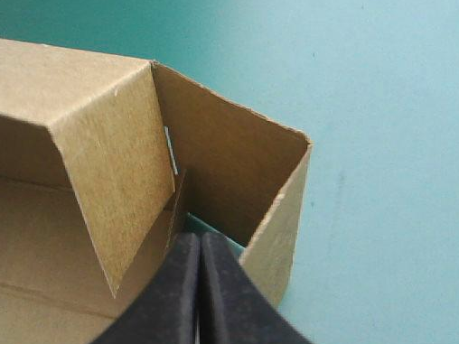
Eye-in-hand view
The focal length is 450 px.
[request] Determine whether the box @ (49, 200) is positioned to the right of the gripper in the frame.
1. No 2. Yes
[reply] 1. No
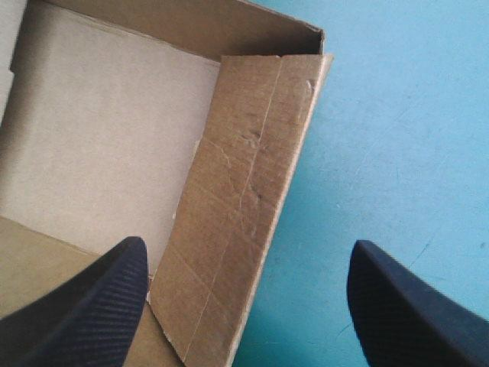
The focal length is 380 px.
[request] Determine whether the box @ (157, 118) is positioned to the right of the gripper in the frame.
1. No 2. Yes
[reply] 1. No
